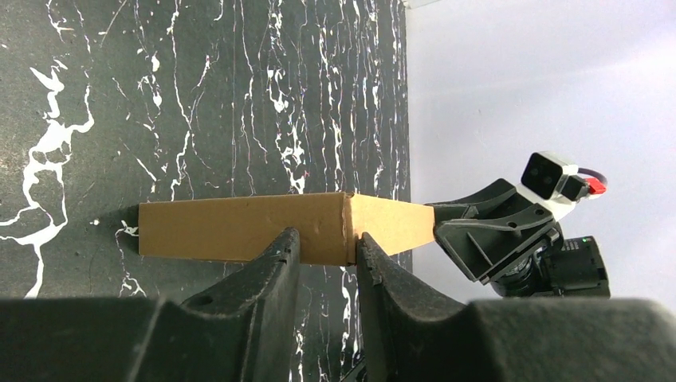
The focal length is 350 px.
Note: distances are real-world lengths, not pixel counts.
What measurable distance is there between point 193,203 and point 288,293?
0.09m

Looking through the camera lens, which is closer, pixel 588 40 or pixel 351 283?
pixel 351 283

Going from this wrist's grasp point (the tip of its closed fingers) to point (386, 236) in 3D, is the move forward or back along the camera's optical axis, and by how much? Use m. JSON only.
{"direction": "forward", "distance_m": 0.032}

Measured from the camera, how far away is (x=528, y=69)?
745mm

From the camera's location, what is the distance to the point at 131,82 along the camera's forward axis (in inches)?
7.69

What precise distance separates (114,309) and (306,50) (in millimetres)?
388

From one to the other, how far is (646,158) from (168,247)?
0.84 m

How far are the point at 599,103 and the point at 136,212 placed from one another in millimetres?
841

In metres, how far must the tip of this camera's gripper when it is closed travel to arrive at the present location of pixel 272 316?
0.07

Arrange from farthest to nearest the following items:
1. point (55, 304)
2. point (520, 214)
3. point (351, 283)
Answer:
point (351, 283), point (520, 214), point (55, 304)

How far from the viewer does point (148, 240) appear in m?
0.19

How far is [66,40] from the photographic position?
0.17m

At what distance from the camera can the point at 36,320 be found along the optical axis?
0.106 feet

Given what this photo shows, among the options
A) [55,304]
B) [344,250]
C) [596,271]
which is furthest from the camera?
[596,271]

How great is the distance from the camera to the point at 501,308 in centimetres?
3.3

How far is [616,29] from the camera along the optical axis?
0.68 metres

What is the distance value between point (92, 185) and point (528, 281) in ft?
1.38

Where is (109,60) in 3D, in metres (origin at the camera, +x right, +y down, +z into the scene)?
(-0.120, -0.073, 0.185)

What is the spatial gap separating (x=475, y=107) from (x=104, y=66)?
0.76 meters

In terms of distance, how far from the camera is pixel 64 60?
6.49 inches

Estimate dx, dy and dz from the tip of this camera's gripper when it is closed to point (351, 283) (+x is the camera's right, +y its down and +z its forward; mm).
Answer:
(30, 105, 324)

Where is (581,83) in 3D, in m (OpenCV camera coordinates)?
(0.515, -0.228, 0.703)

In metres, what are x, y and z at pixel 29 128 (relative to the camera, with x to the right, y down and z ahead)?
(-0.135, -0.029, 0.151)

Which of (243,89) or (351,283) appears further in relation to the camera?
(351,283)

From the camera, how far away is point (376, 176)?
58.1 centimetres

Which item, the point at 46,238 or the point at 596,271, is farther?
the point at 596,271

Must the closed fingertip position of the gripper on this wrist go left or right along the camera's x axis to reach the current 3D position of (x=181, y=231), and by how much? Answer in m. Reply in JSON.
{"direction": "left", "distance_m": 0.076}
